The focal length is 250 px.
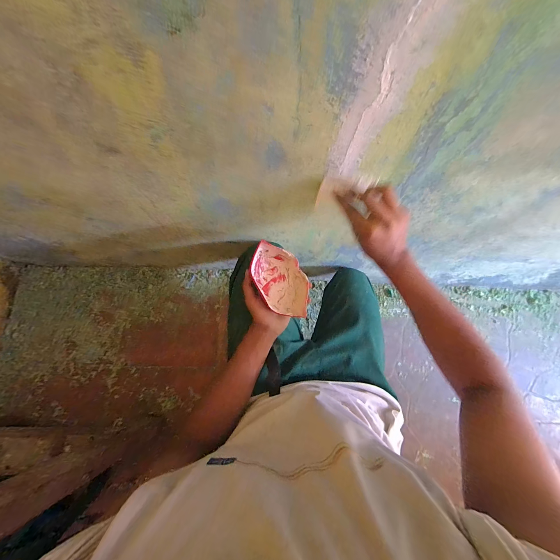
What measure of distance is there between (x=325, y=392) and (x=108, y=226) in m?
0.552

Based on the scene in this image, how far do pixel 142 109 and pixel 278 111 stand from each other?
15.0 centimetres

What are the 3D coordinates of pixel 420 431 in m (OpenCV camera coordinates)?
(0.442, 0.475, 0.787)

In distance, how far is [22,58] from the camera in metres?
0.228

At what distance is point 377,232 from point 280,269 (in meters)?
0.189

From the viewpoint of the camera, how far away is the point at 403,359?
2.783 feet

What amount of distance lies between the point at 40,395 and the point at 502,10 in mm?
1122

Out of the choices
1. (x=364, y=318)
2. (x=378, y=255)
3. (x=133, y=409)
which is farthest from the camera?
(x=133, y=409)

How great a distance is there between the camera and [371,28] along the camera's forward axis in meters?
0.208

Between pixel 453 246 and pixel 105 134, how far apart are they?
70.9cm

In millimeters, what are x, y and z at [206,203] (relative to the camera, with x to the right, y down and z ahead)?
(-132, -137, 450)

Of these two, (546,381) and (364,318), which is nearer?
(364,318)

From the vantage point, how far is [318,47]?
222 millimetres

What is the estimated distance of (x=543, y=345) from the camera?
88.3cm

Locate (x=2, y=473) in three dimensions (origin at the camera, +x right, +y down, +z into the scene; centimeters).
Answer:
(-54.8, 38.2, 49.5)

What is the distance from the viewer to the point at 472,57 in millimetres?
228

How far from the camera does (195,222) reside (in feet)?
1.704

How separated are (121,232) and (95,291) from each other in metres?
0.343

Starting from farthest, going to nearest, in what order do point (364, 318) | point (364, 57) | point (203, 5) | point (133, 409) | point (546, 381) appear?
point (546, 381) → point (133, 409) → point (364, 318) → point (364, 57) → point (203, 5)

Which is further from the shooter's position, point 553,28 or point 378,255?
point 378,255

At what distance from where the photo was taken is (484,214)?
1.537ft

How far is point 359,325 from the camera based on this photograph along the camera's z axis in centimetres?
58.4

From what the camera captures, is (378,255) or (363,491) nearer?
(363,491)
